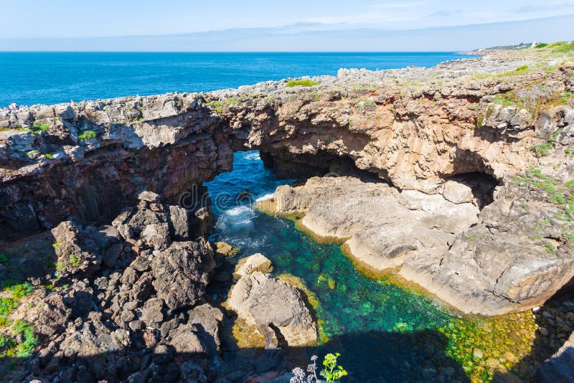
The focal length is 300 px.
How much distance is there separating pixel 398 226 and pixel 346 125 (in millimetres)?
10780

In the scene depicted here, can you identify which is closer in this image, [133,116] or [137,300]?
[137,300]

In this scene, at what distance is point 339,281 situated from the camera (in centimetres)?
2473

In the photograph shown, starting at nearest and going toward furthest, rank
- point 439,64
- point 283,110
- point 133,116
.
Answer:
point 133,116, point 283,110, point 439,64

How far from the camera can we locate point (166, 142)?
26.8m

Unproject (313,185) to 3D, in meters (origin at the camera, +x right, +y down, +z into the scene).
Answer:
(3.13, -0.73, 36.19)

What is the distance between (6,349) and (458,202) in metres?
31.7

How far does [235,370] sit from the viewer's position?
17.3m

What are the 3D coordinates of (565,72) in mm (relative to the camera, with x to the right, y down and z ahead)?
(19319, -8279, 20969)

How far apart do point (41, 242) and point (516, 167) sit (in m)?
33.4

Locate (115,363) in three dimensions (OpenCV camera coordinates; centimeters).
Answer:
(-860, 864, 1515)

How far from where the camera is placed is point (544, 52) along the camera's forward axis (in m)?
32.7

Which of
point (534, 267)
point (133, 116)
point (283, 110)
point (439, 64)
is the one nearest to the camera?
point (534, 267)

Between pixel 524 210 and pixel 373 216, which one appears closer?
pixel 524 210

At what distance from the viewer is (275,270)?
1032 inches

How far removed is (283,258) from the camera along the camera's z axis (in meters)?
27.6

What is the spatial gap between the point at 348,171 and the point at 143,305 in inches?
1006

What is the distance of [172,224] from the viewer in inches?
1041

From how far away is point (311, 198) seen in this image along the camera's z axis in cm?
3481

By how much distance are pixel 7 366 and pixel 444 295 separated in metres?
26.2

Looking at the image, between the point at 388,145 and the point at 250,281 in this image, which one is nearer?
the point at 250,281

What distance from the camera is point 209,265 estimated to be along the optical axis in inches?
989

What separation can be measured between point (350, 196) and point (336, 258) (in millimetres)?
7405
